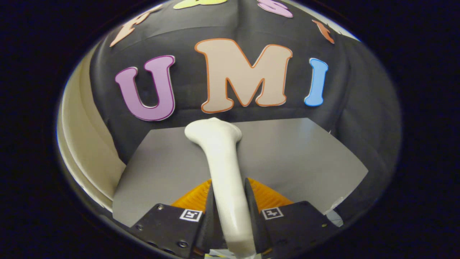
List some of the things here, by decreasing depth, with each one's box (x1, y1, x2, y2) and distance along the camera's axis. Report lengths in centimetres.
- blue letter I: [304, 58, 328, 106]; 46.5 cm
- orange letter: [195, 38, 292, 113]; 31.2 cm
- purple letter U: [115, 55, 175, 121]; 26.8 cm

